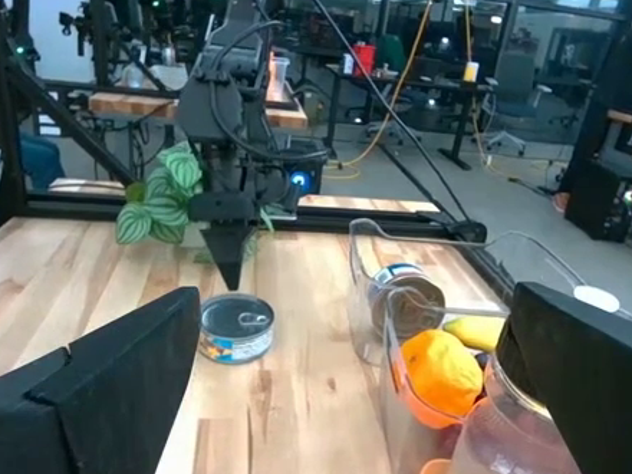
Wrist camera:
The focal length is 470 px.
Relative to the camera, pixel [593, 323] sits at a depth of 0.08 m.
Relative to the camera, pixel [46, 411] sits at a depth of 0.06 m.
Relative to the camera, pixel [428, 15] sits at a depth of 4.27 m.
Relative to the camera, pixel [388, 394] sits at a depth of 0.42 m.
